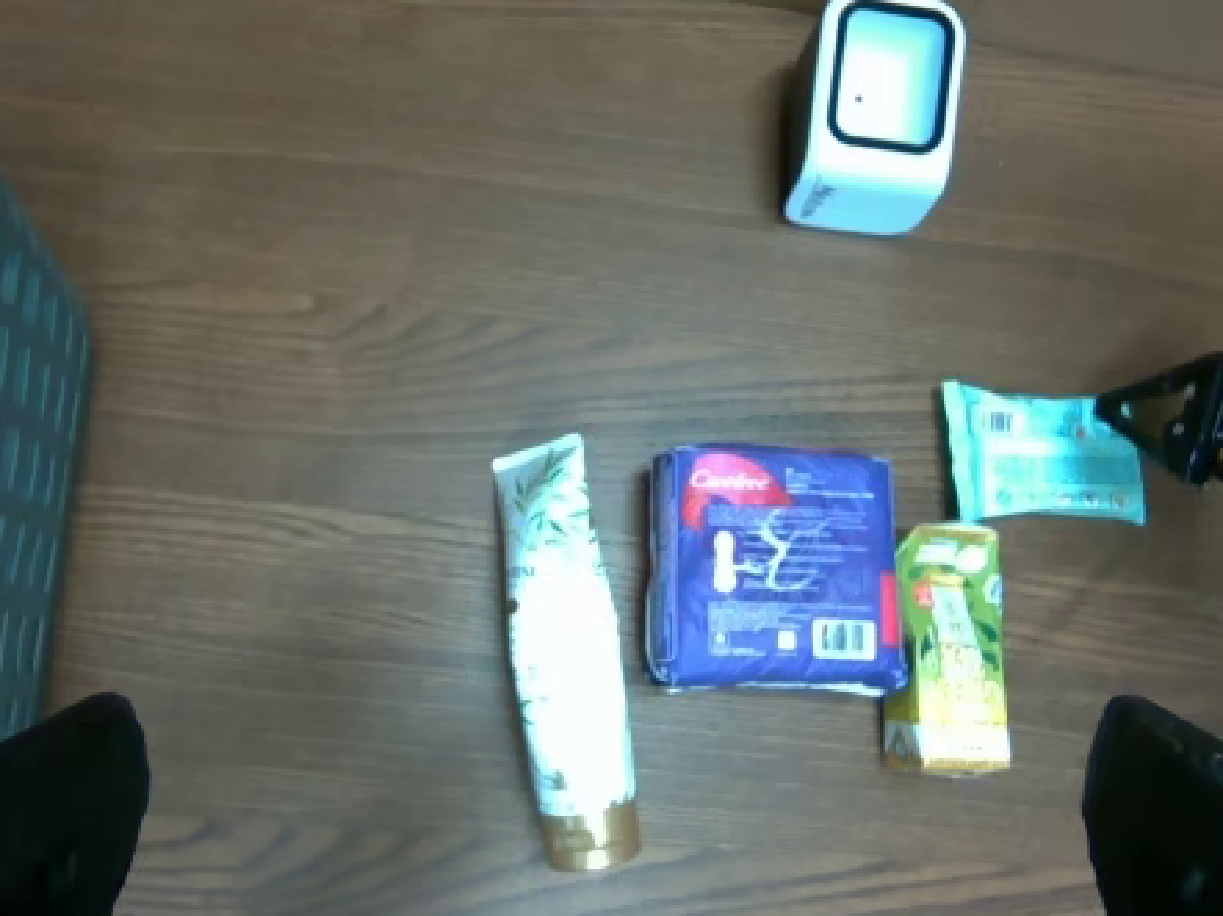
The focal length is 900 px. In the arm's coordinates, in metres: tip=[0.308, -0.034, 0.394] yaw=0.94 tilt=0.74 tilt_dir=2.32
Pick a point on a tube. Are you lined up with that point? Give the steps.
Tube: at (557, 588)
Spot straight below the gripper: (471, 689)
Error right in the picture ~ 0.038 m
Error up in the picture ~ 0.049 m
Picture right, in the arm's axes = (cos(yaw), sin(yaw)) = (cos(0.94), sin(0.94)) = (0.590, 0.808)
Picture up, in the arm's axes = (-sin(yaw), cos(yaw)) = (-0.808, 0.590)
Move = error right * picture right + error up * picture up = 0.038 * (0.590, 0.808) + 0.049 * (-0.808, 0.590) = (-0.017, 0.060) m
New position = tip + move = (0.308, -0.034) + (-0.017, 0.060) = (0.291, 0.026) m
Distance to move = sqrt((-0.017)**2 + 0.060**2) = 0.062 m
Lined up (within 0.02 m)? 0.062 >= 0.02, so no
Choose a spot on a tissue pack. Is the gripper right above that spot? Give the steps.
Tissue pack: at (773, 590)
Spot straight below the gripper: (471, 689)
Error right in the picture ~ 0.148 m
Error up in the picture ~ 0.050 m
Picture right, in the arm's axes = (cos(yaw), sin(yaw)) = (cos(0.94), sin(0.94)) = (0.590, 0.808)
Picture up, in the arm's axes = (-sin(yaw), cos(yaw)) = (-0.808, 0.590)
Move = error right * picture right + error up * picture up = 0.148 * (0.590, 0.808) + 0.050 * (-0.808, 0.590) = (0.047, 0.149) m
New position = tip + move = (0.308, -0.034) + (0.047, 0.149) = (0.355, 0.115) m
Distance to move = sqrt(0.047**2 + 0.149**2) = 0.156 m
Lined up (within 0.02 m)? 0.156 >= 0.02, so no
